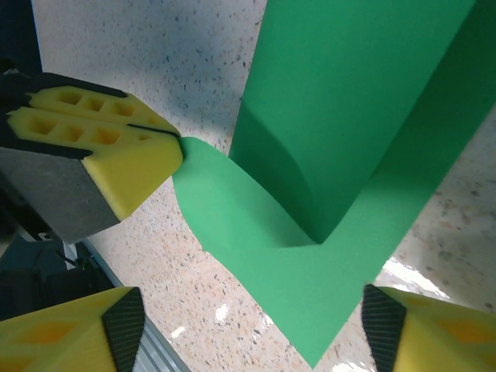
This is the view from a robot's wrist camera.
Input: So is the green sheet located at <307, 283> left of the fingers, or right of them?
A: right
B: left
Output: A
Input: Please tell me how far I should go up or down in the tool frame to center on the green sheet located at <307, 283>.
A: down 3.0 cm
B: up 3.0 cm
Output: A
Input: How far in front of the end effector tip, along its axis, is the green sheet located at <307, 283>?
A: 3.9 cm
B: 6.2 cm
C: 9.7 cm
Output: A
